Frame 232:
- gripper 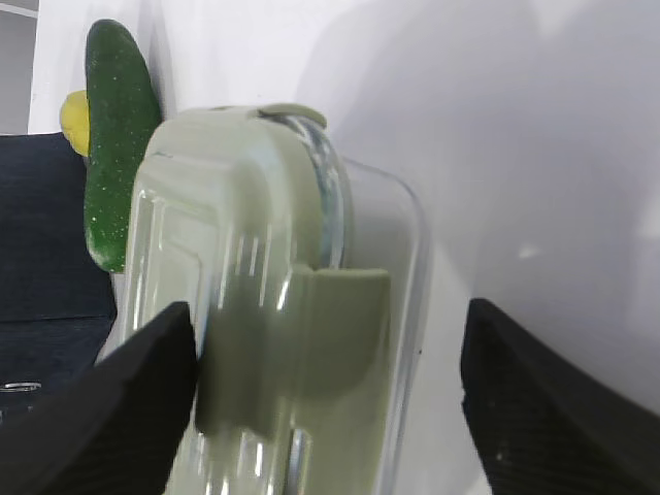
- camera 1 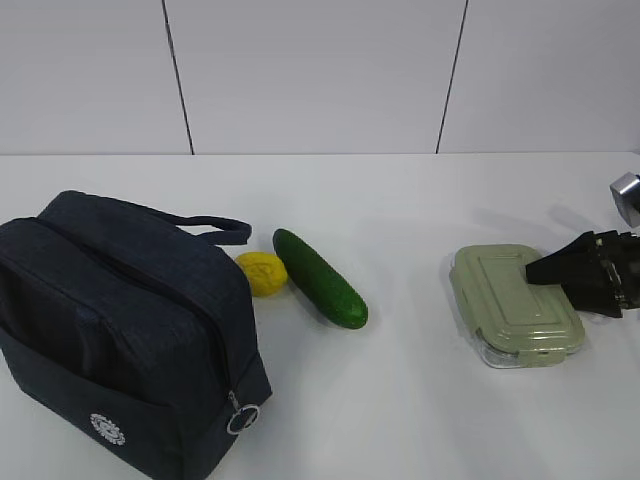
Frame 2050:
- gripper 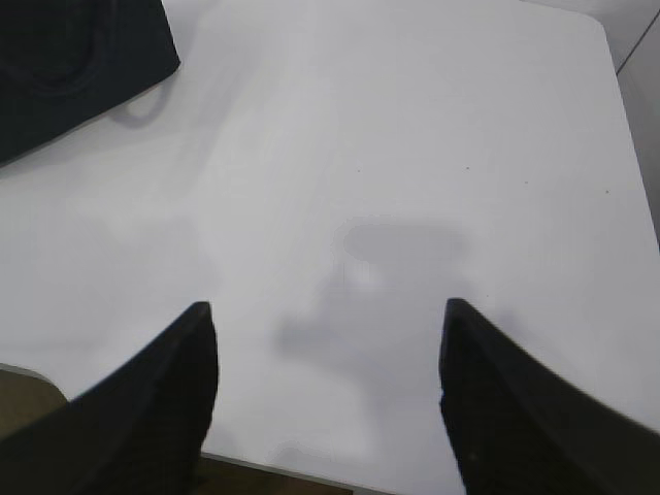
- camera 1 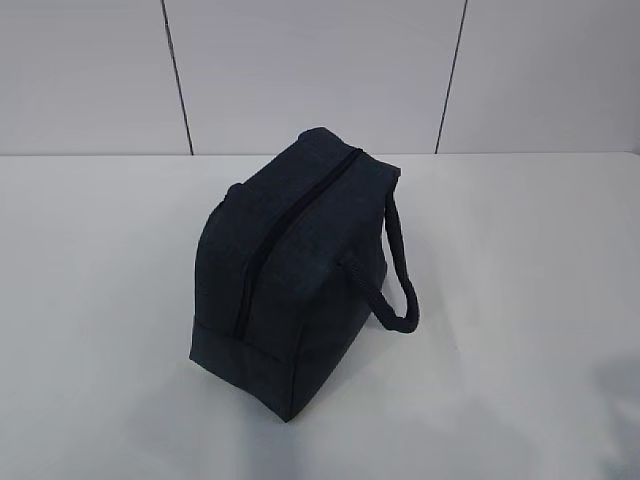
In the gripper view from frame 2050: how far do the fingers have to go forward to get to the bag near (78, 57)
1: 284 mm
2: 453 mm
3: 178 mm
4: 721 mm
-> 1
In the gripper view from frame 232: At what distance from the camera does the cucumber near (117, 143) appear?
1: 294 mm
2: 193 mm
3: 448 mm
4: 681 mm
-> 1
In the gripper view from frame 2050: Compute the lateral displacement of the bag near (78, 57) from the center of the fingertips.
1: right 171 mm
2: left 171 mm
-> 2
